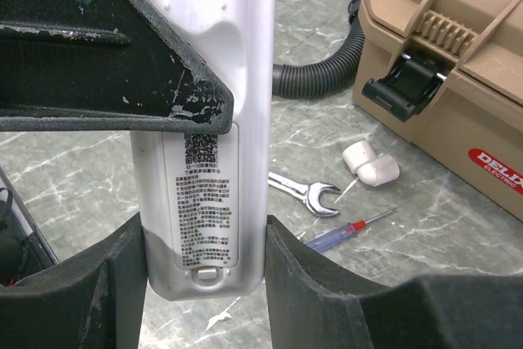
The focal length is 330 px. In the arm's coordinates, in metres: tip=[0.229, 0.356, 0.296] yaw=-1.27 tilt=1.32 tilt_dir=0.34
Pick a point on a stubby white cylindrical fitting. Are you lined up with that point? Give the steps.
Stubby white cylindrical fitting: at (378, 172)
Going straight down, the gripper lands at: (207, 219)
Gap right in the image ~ 0.163 m
Gap up in the image ~ 0.133 m
Image right, in the arm's axes = (cos(yaw), sin(yaw)) = (cos(-1.27), sin(-1.27)) = (0.296, -0.955)
Image up, in the arm's axes = (-sin(yaw), cos(yaw)) = (0.955, 0.296)
Move = gap right * image right + gap up * image up = 0.163 * (0.296, -0.955) + 0.133 * (0.955, 0.296) = (0.175, -0.116) m
Target = tip + move = (0.229, 0.356) + (0.175, -0.116) = (0.404, 0.240) m
Length of the move = sqrt(0.175**2 + (-0.116)**2) = 0.210 m
Lined up (within 0.02 m)? 0.210 >= 0.02, so no
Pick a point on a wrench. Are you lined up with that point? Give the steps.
Wrench: at (306, 191)
Going straight down, the gripper lands at: (207, 219)
Gap right in the image ~ 0.074 m
Gap up in the image ~ 0.124 m
Image right, in the arm's axes = (cos(yaw), sin(yaw)) = (cos(-1.27), sin(-1.27)) = (0.296, -0.955)
Image up, in the arm's axes = (-sin(yaw), cos(yaw)) = (0.955, 0.296)
Move = gap right * image right + gap up * image up = 0.074 * (0.296, -0.955) + 0.124 * (0.955, 0.296) = (0.140, -0.034) m
Target = tip + move = (0.229, 0.356) + (0.140, -0.034) = (0.369, 0.322) m
Length of the move = sqrt(0.140**2 + (-0.034)**2) = 0.144 m
Lined up (within 0.02 m)? 0.144 >= 0.02, so no
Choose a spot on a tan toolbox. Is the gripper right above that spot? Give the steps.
Tan toolbox: at (442, 88)
Going straight down, the gripper lands at: (207, 219)
Gap right in the image ~ 0.197 m
Gap up in the image ~ 0.161 m
Image right, in the arm's axes = (cos(yaw), sin(yaw)) = (cos(-1.27), sin(-1.27)) = (0.296, -0.955)
Image up, in the arm's axes = (-sin(yaw), cos(yaw)) = (0.955, 0.296)
Move = gap right * image right + gap up * image up = 0.197 * (0.296, -0.955) + 0.161 * (0.955, 0.296) = (0.212, -0.140) m
Target = tip + move = (0.229, 0.356) + (0.212, -0.140) = (0.441, 0.216) m
Length of the move = sqrt(0.212**2 + (-0.140)**2) = 0.254 m
Lined up (within 0.02 m)? 0.254 >= 0.02, so no
